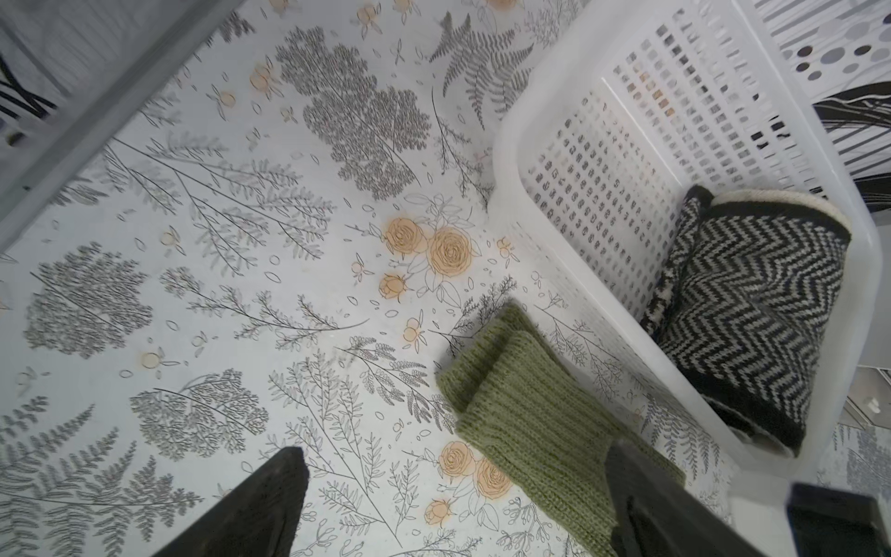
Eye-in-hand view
The distance from the fingertips to the rolled black-and-white chevron scarf at (752, 308) is 30.3 cm.
